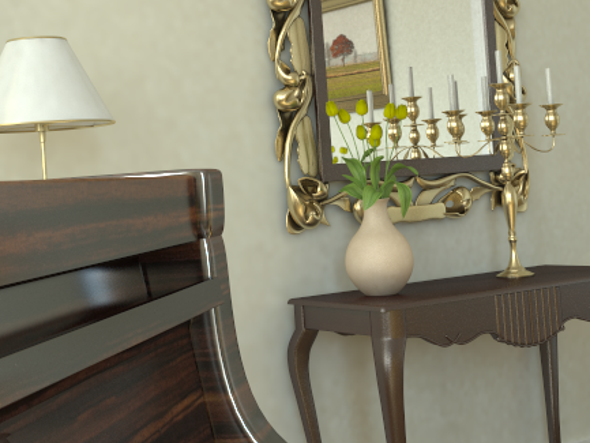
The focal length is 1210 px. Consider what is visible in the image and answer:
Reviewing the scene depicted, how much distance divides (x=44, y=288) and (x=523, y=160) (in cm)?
387

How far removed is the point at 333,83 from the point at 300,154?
0.88ft

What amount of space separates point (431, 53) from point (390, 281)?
939 millimetres

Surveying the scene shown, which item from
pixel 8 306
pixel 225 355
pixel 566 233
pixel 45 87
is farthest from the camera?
pixel 566 233

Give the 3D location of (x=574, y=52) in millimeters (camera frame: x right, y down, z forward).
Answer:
(1078, -654, 4673)

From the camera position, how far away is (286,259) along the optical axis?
390 centimetres

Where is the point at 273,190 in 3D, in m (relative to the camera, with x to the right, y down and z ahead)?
(-0.07, -0.10, 3.87)

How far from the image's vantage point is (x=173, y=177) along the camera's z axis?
2.73 ft

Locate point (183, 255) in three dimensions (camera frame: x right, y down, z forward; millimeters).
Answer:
(-83, 25, 896)

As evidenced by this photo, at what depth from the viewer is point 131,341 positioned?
2.21 ft

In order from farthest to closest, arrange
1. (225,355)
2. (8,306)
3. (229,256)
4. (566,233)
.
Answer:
(566,233)
(229,256)
(225,355)
(8,306)

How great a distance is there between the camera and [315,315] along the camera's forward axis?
147 inches

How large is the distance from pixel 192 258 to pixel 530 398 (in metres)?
3.78

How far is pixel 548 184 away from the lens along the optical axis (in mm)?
4580

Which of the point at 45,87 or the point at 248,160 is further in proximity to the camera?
the point at 248,160

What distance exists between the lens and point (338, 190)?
158 inches

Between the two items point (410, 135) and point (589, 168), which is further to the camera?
point (589, 168)

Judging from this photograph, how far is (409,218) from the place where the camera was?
163 inches

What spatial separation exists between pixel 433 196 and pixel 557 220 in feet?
2.11

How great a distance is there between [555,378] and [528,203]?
64cm

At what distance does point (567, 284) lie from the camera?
385 centimetres

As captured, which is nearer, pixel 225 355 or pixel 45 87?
pixel 225 355

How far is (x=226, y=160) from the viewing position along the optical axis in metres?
3.77
